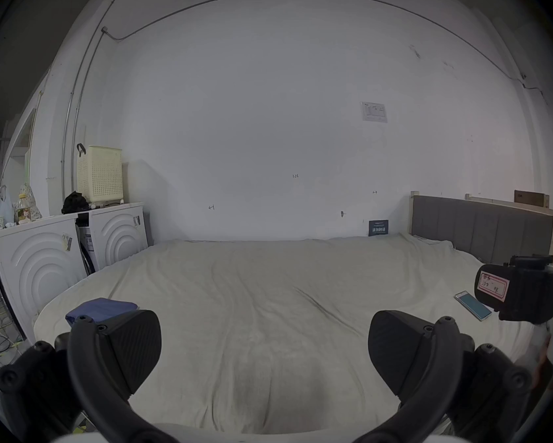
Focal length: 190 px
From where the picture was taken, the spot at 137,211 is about 121 centimeters away.
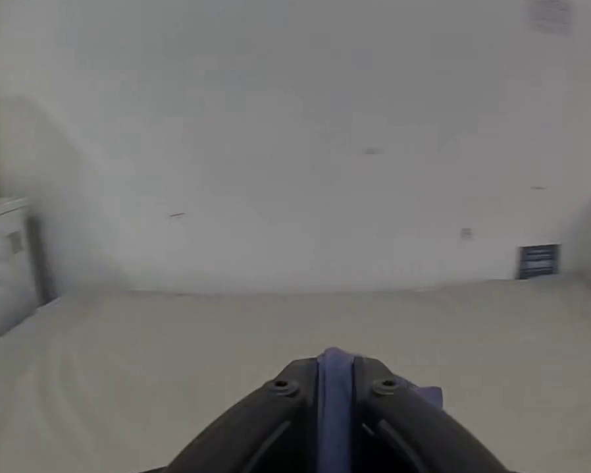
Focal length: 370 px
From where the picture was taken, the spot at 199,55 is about 110 centimeters away.
